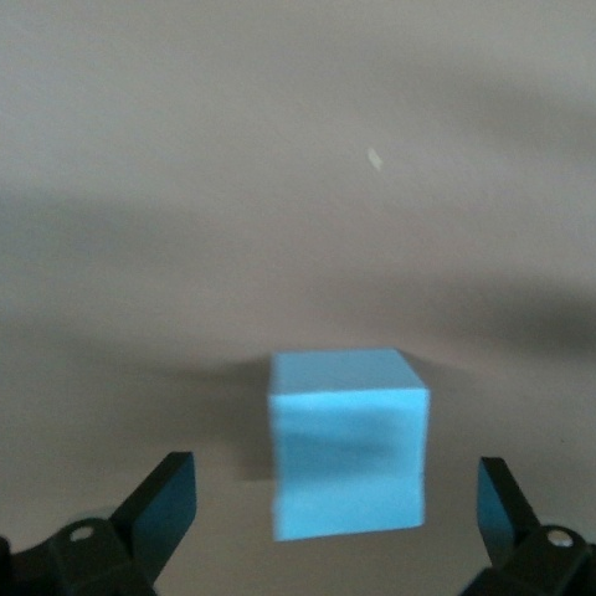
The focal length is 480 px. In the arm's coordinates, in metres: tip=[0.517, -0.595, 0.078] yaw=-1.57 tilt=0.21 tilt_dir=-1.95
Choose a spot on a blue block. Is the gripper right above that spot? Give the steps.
Blue block: at (348, 441)
Spot straight below the gripper: (330, 459)
Offset right in the picture ≈ 0.007 m
Offset up in the picture ≈ 0.007 m
Picture right, in the arm's axes = (cos(yaw), sin(yaw)) = (cos(-1.57), sin(-1.57)) = (0.001, -1.000)
Picture up, in the arm's axes = (-sin(yaw), cos(yaw)) = (1.000, 0.001)
Move = offset right × picture right + offset up × picture up = 0.007 × (0.001, -1.000) + 0.007 × (1.000, 0.001) = (0.007, -0.007) m
New position = tip + move = (0.517, -0.595) + (0.007, -0.007) = (0.524, -0.602) m
Distance to move = √(0.007² + (-0.007)²) = 0.010 m
Lined up (within 0.02 m)? 0.010 < 0.02, so yes
